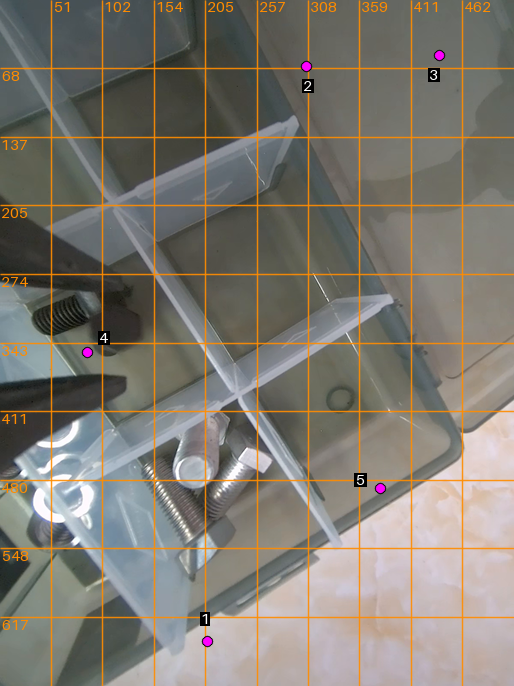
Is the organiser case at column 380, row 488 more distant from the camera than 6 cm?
Yes.
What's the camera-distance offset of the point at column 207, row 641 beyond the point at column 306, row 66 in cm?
Around 3.7 cm.
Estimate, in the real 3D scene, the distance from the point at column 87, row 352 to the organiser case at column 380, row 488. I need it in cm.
Around 14.3 cm.
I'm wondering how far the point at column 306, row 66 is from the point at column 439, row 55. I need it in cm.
Around 7.2 cm.
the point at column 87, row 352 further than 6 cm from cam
Yes.
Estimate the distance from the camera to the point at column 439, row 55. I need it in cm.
Around 14.6 cm.
